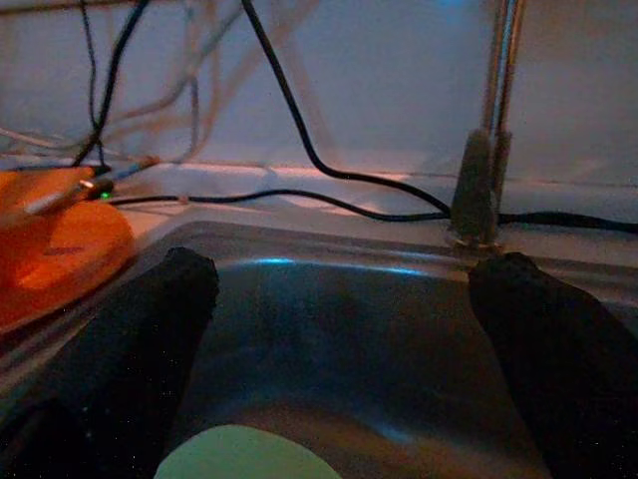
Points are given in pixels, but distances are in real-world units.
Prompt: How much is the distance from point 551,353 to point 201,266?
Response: Best guess: 7.5 cm.

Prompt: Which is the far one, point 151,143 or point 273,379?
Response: The farther one is point 151,143.

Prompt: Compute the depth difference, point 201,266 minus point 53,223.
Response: Looks like -18.1 cm.

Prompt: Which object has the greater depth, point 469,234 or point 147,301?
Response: Looks like point 469,234.

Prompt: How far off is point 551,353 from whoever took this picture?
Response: It's 7.3 cm away.

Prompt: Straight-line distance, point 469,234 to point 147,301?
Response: Roughly 26.5 cm in a straight line.

